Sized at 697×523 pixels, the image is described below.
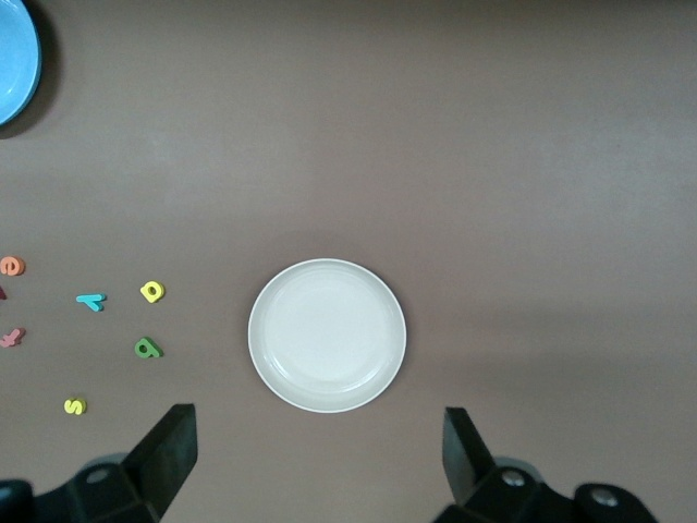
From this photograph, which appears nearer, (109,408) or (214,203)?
(214,203)

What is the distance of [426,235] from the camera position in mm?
534

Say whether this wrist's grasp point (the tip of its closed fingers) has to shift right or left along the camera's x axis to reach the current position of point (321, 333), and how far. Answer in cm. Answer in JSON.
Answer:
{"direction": "left", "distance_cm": 2.7}

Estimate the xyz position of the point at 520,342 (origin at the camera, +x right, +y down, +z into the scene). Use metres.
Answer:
(0.218, 0.103, 0.544)

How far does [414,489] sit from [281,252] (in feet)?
1.21

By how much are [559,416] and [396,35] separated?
52.9 cm

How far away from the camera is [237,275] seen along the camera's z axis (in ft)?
1.80

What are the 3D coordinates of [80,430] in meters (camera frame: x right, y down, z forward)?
(-0.378, 0.234, 0.582)

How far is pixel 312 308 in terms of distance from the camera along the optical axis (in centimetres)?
54.4

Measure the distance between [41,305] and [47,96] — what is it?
27.4cm

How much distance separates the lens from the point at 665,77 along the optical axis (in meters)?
0.50

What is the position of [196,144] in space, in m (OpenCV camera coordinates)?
(-0.196, -0.151, 0.533)

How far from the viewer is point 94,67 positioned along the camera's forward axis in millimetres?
528

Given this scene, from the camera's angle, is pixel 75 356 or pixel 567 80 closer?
pixel 567 80

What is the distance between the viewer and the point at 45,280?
560mm

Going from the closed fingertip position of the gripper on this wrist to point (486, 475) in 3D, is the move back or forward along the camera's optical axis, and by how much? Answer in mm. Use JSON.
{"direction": "back", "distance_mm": 54}

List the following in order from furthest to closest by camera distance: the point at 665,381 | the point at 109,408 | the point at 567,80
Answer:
the point at 109,408
the point at 665,381
the point at 567,80

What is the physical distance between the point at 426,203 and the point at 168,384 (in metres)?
0.42

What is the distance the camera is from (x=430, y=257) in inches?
21.13

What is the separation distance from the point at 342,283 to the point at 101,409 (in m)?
0.38

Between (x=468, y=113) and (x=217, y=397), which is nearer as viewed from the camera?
(x=468, y=113)

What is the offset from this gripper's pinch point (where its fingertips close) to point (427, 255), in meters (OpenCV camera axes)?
(0.108, -0.070, 0.373)

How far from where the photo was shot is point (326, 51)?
0.52m

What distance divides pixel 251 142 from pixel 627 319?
0.53 metres

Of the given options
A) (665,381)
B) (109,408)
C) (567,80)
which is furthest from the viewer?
(109,408)

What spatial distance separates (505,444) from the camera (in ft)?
1.83

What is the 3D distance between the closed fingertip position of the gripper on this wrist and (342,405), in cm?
39.9
